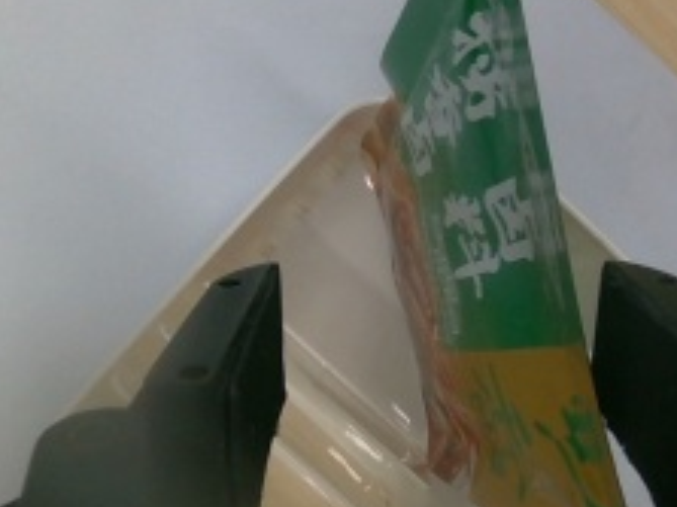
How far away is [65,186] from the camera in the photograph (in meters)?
0.336

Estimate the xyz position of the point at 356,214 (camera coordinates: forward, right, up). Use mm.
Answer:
(320, 10, 19)

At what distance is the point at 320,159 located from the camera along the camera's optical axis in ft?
1.023

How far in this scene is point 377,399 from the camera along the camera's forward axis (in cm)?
31.9

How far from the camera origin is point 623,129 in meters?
0.321

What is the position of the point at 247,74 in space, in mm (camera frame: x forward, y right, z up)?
(332, -44, 88)

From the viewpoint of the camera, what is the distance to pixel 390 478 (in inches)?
12.48

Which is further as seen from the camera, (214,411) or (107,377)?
(107,377)

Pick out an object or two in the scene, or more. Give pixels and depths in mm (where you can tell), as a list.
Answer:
- packet [484, 214]
- tray [326, 286]: 321 mm

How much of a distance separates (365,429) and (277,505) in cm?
5.7

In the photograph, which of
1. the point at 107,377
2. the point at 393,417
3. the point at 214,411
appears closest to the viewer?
the point at 214,411

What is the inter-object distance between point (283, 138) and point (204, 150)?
0.039 metres

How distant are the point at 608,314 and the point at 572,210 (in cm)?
15.7

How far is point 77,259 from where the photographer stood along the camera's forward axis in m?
0.336

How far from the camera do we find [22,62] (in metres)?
0.338

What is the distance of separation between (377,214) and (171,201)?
0.337 feet

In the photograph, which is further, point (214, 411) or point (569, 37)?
point (569, 37)

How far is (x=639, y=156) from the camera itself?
0.321 metres
